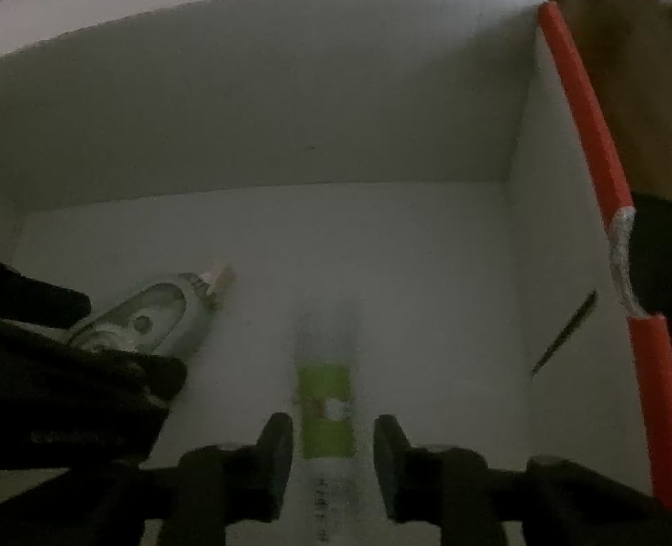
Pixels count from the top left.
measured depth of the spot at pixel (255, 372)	211 millimeters
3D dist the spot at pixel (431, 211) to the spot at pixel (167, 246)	130 millimeters
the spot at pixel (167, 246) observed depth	245 millimeters
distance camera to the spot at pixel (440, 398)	199 millimeters
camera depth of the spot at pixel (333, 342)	213 millimeters
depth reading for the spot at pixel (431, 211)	239 millimeters
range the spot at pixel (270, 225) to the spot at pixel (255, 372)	72 millimeters
